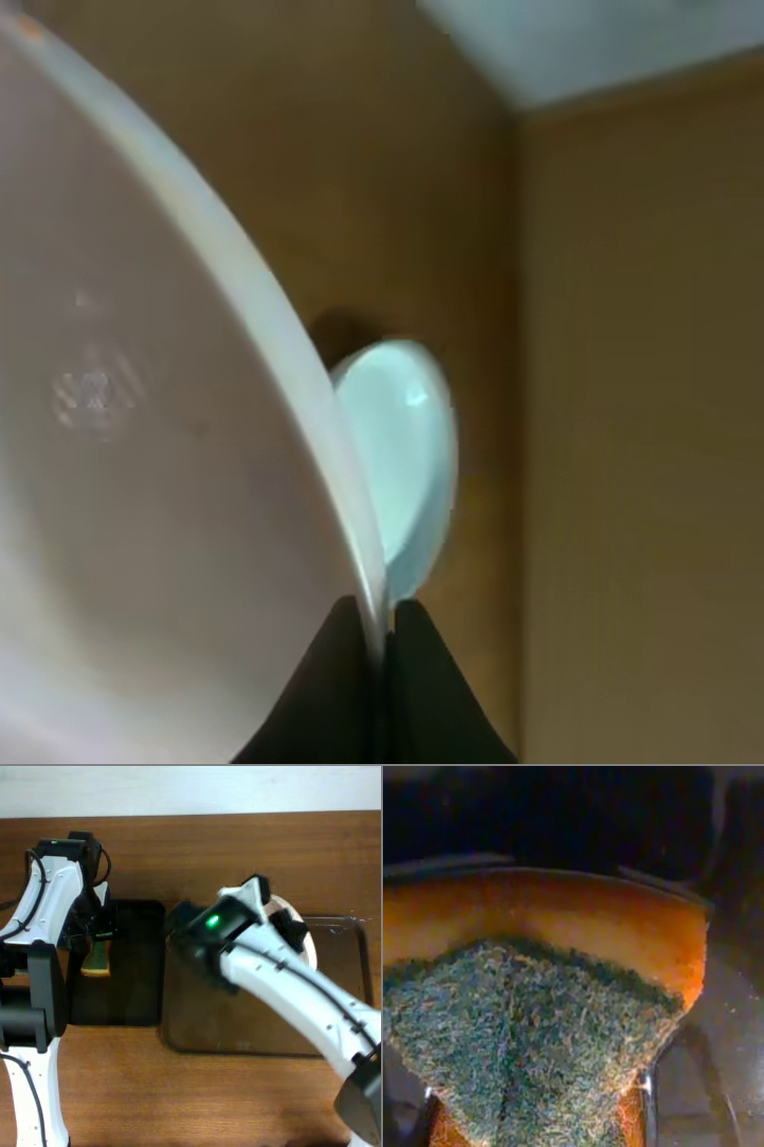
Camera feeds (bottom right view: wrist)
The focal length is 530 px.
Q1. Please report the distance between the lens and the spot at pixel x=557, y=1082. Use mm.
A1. about 71 millimeters

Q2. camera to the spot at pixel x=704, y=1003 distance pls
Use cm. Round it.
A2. about 11 centimeters

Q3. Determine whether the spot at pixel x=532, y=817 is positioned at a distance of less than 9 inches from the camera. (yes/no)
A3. yes

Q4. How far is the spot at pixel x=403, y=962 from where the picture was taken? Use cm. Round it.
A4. about 7 centimeters

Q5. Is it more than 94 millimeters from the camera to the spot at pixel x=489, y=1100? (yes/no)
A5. no

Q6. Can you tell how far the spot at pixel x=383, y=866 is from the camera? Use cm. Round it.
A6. about 10 centimeters

